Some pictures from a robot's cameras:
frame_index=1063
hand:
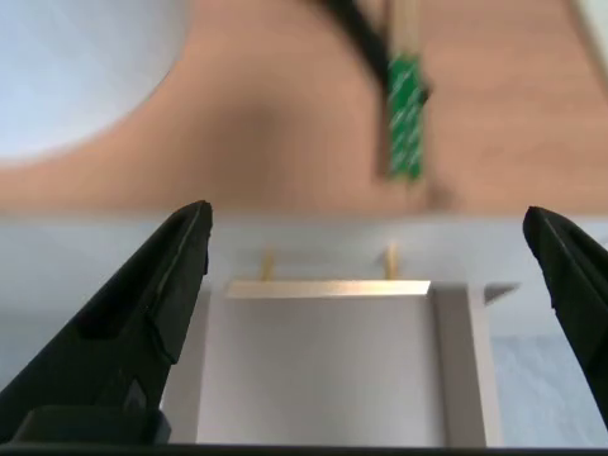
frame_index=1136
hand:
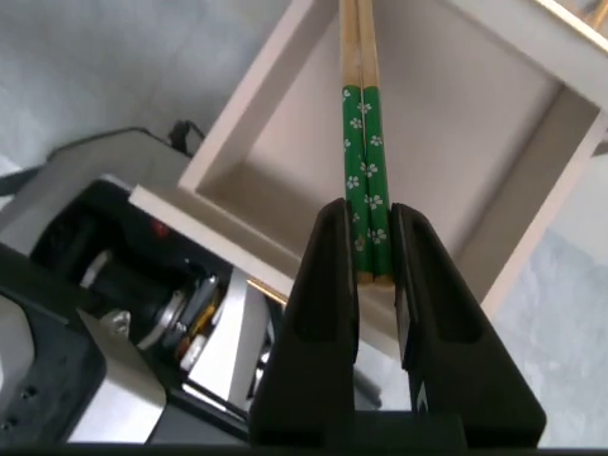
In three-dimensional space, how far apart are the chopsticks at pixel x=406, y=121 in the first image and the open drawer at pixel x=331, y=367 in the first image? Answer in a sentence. I get 42.0 centimeters.
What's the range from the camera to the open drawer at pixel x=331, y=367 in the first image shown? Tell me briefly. 55.1 centimeters, roughly.
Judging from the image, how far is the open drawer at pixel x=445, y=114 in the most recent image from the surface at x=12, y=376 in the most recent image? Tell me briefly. Somewhere around 53.1 centimeters.
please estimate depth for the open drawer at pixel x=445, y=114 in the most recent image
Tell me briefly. About 55.1 centimeters.
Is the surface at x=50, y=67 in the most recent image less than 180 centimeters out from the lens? Yes
